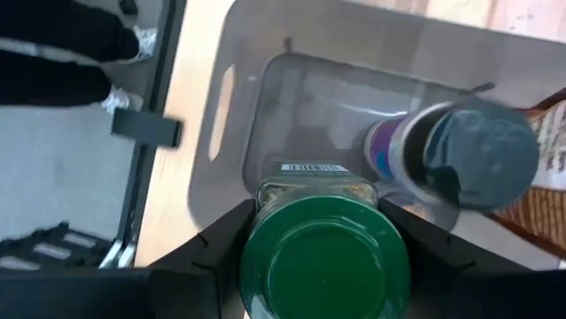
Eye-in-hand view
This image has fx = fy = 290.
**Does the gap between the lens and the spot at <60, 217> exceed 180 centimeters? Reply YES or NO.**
NO

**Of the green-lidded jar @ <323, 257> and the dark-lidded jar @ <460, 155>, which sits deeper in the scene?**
the dark-lidded jar

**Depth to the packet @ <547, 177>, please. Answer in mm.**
123 millimeters

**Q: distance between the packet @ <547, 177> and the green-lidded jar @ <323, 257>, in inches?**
4.7 inches

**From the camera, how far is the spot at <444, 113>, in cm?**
11.3 centimeters

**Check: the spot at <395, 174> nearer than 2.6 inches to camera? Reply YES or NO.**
NO

